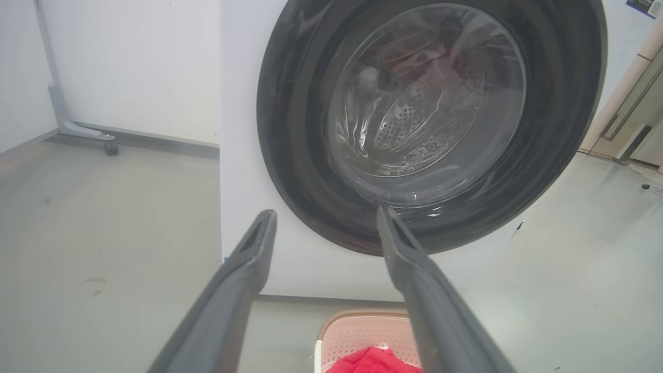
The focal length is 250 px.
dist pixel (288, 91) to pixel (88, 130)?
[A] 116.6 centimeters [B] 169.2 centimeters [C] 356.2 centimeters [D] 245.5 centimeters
[A]
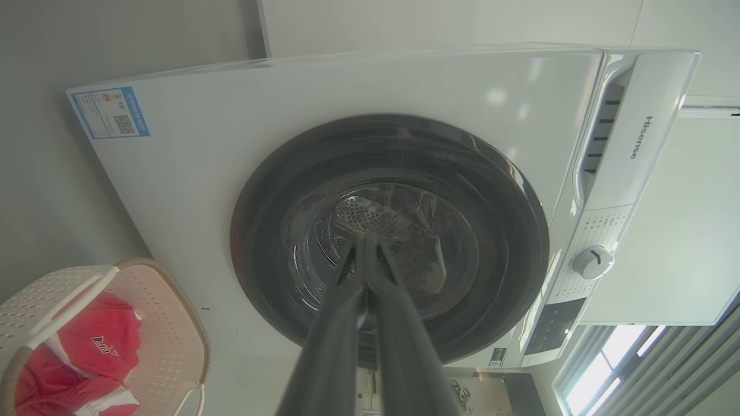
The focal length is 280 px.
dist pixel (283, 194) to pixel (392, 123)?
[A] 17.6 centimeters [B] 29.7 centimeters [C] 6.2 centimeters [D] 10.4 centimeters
[A]
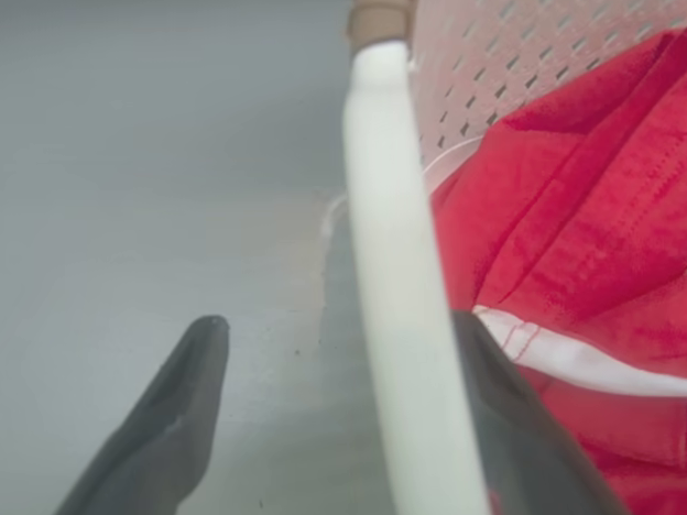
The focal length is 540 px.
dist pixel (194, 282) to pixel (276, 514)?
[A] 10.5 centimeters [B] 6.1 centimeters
[A]
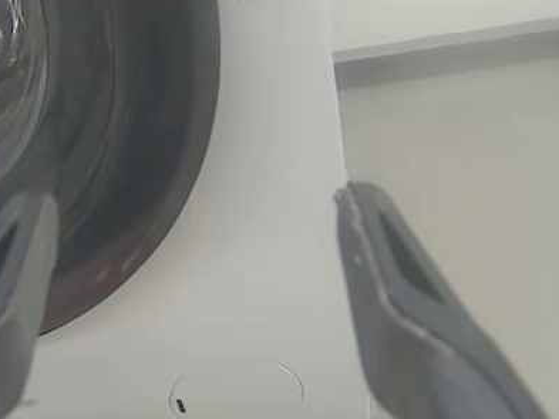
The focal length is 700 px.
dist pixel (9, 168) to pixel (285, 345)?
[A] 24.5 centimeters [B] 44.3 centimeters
[A]
